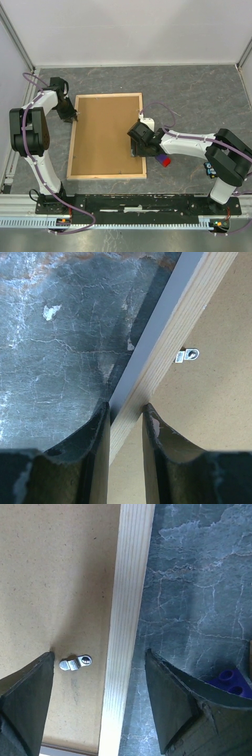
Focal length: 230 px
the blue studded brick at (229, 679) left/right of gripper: right
